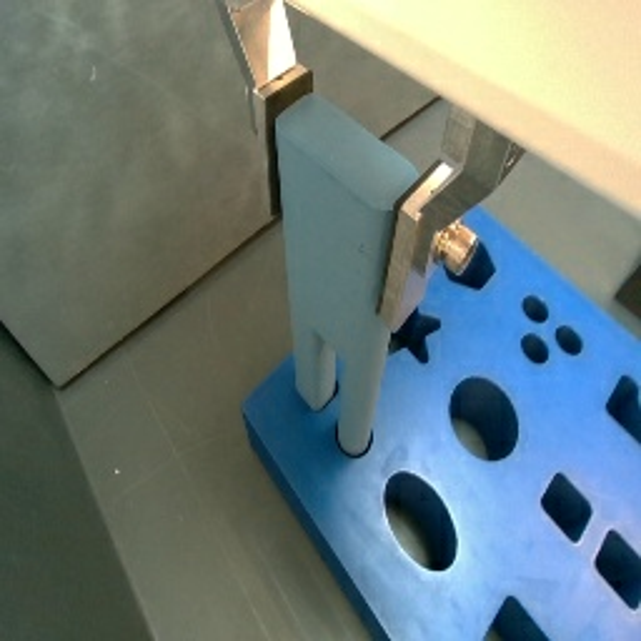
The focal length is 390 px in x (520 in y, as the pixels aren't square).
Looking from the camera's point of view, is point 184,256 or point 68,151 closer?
point 68,151

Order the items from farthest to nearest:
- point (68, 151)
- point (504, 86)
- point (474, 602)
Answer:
point (68, 151) → point (474, 602) → point (504, 86)

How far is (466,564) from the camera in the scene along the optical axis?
21.0cm

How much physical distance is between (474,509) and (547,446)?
58 millimetres

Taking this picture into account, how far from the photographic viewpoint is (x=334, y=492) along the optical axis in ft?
0.742

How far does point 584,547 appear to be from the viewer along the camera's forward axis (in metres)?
0.214

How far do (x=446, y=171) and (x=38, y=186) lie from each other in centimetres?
29.1

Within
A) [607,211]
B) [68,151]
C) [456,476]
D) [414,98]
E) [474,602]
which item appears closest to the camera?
[474,602]

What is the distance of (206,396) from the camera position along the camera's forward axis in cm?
30.6

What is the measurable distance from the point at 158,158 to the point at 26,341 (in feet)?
0.473

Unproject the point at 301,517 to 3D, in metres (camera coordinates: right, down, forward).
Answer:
(-0.007, 0.090, 0.243)

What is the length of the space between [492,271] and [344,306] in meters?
0.198

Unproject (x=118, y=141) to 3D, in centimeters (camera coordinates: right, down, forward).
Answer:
(-15.0, -10.6, 30.1)

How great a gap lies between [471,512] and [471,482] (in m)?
0.013

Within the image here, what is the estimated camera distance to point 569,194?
0.406 meters

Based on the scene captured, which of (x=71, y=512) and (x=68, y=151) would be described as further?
(x=68, y=151)

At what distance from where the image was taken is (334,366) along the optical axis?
0.220 meters

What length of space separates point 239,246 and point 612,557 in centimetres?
32.5

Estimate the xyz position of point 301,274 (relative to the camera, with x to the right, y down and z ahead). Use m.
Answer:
(-0.005, -0.015, 0.163)

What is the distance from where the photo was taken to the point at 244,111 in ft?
1.149

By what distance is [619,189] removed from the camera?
0.062 meters

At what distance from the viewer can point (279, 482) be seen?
0.255 metres

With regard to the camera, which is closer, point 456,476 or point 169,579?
point 456,476
